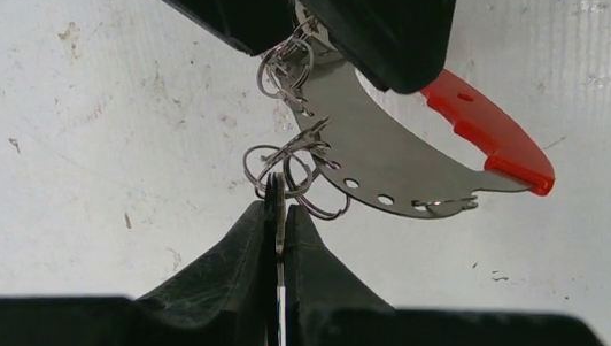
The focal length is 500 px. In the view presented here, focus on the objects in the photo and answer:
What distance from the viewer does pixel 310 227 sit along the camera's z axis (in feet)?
0.402

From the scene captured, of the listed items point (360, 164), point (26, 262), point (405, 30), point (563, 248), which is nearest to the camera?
point (405, 30)

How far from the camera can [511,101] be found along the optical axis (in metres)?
0.240

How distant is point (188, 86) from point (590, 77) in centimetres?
20.3

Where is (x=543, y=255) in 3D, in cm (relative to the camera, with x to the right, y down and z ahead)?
(12.9, 4.5, 27.2)

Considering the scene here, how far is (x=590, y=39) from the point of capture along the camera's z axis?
220mm

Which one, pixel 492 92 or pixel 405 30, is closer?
pixel 405 30

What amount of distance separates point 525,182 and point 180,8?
0.349 feet

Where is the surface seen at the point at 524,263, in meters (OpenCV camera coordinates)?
(0.121, 0.050, 0.277)

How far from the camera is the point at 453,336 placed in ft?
0.106

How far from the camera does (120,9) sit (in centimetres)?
26.8

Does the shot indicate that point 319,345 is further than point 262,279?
No

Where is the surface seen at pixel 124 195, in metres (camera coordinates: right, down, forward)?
(-0.120, 0.015, 0.327)

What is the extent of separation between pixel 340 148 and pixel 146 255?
0.247 meters

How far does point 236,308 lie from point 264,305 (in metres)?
0.037

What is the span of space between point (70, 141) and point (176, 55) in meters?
0.103

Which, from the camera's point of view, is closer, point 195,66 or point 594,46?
point 594,46

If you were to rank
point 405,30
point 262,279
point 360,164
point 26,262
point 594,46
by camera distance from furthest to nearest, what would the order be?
point 26,262
point 594,46
point 360,164
point 262,279
point 405,30

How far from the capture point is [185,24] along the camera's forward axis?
0.263 m

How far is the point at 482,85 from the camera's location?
24.0 cm

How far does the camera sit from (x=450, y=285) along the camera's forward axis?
295 millimetres

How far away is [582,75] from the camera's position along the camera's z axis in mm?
227

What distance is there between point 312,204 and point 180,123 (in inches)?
3.58
